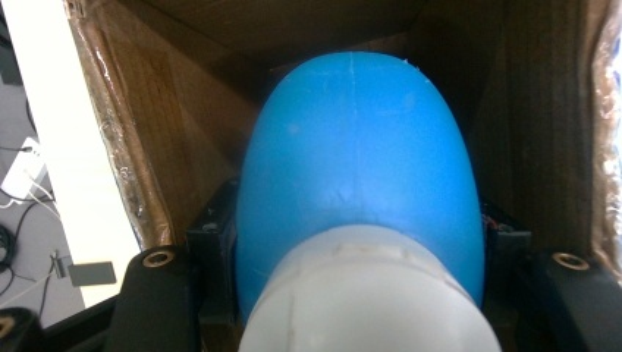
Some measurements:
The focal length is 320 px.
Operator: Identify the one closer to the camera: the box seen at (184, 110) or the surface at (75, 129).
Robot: the box seen at (184, 110)
